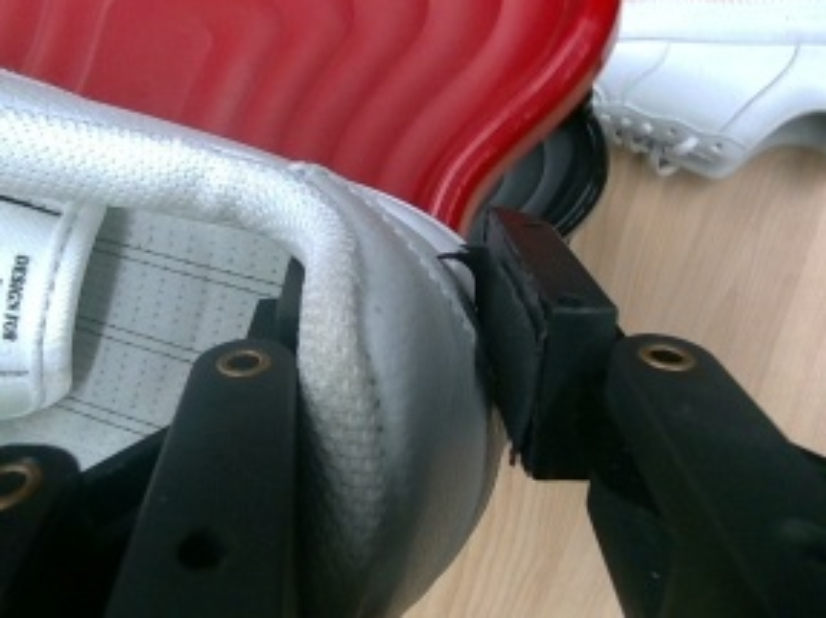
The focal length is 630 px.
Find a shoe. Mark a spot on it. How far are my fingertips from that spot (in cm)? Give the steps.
Where the fingertips would meet: pixel (432, 284), depth ~ 11.2 cm
Shoe: pixel (735, 79), depth ~ 41.5 cm
Forward = object depth - fingertip depth = 41.5 - 11.2 = 30.3 cm
Right of the fingertips ~ 23.0 cm
Down from the fingertips ~ -13.2 cm
Distance = sqrt(forward**2 + right**2 + down**2) = sqrt(30.3**2 + 23.0**2 + (-13.2)**2) = 40.3 cm
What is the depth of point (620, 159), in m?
0.514
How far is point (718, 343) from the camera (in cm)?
47.5
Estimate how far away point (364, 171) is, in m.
0.234
